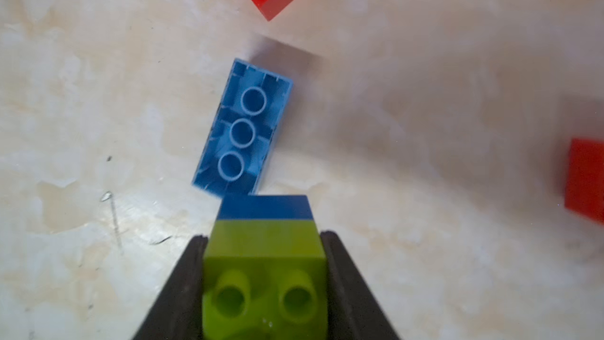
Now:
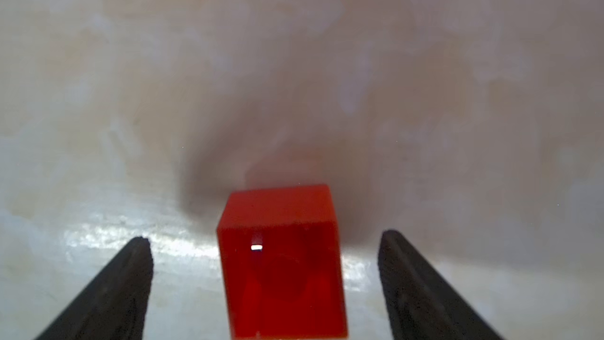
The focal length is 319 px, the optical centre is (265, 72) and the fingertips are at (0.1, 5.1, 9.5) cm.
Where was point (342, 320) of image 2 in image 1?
out of view
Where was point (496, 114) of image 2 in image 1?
out of view
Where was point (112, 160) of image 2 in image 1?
[474, 95]
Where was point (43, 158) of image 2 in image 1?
[421, 79]
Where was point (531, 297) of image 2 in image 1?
out of view
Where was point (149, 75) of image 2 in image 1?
[519, 46]
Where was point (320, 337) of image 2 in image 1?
out of view
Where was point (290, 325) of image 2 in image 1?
out of view
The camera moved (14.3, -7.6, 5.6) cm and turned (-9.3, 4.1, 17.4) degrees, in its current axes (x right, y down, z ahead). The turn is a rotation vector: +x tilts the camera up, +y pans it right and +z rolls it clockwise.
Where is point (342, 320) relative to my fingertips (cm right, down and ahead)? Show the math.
Same point in image 1: out of view, so can't triangulate
Depth by eye ≈ 8.9 cm
Right of the camera ≈ 2.2 cm
Down from the camera ≈ 6.5 cm
From the fingertips = (right, down, depth) − fingertips = (2.2, 6.5, 8.9) − (0.1, 5.1, 9.5) = (2.1, 1.4, -0.6) cm
Between the fingers? maybe
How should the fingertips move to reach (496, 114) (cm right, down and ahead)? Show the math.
Same point in image 1: out of view, so can't triangulate
Depth by eye ≈ 9.8 cm
Right of the camera = (x − centre x) × depth / focal length = (496 − 265) × 9.8 / 319 = 7.1 cm
Down from the camera = (y − centre y) × depth / focal length = (114 − 72) × 9.8 / 319 = 1.3 cm
From the fingertips = (right, down, depth) − fingertips = (7.1, 1.3, 9.8) − (0.1, 5.1, 9.5) = (7.0, -3.8, 0.3) cm
Between the fingers? no
